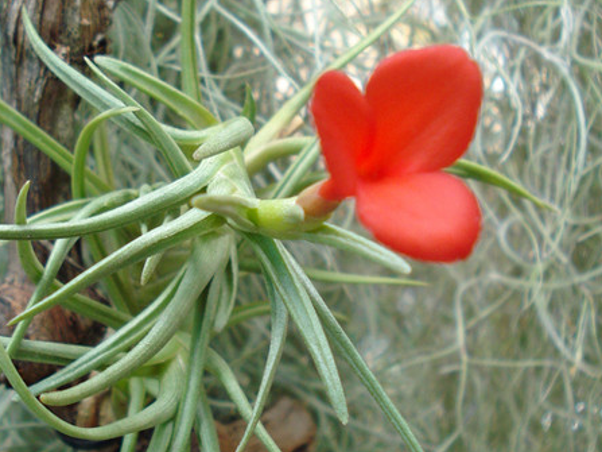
The red flower near x=406, y=149 — how wide is it in reality? Roughly is fine.
=> Somewhere near 3 centimetres.
Planning a pinch grasp: is the red petal near x=422, y=109 narrower than the 3.4 centimetres finger gap?
=> yes
depth of the red petal near x=422, y=109
Roughly is fine.
=> Estimated at 13 centimetres.
